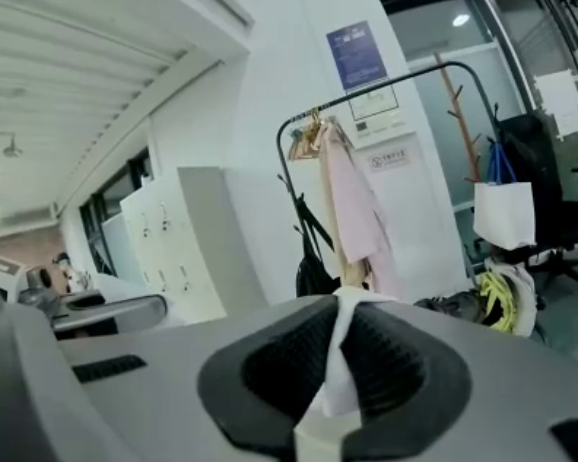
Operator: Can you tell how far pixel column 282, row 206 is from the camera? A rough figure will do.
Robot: 1640 mm
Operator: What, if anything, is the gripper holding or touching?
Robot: A white, strip-like item
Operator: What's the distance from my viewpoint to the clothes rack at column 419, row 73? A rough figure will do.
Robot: 712 mm
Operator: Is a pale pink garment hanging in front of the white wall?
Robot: Yes, it is.
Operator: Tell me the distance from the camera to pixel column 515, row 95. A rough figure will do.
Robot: 927 mm
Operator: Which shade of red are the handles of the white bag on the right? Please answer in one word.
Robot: Blue
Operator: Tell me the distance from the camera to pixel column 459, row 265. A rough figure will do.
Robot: 1234 mm
